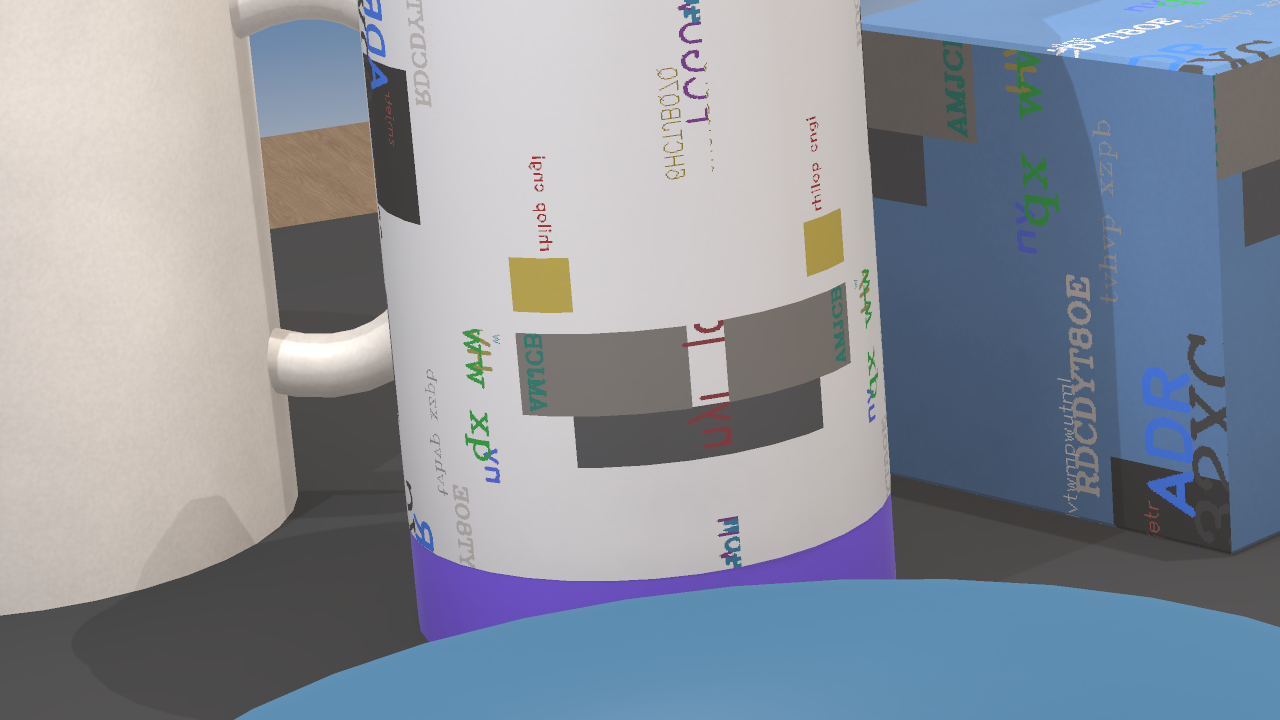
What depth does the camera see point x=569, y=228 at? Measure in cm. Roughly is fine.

54 centimetres.

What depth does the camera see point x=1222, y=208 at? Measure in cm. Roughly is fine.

57 centimetres.

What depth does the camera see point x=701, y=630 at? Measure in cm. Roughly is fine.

53 centimetres.

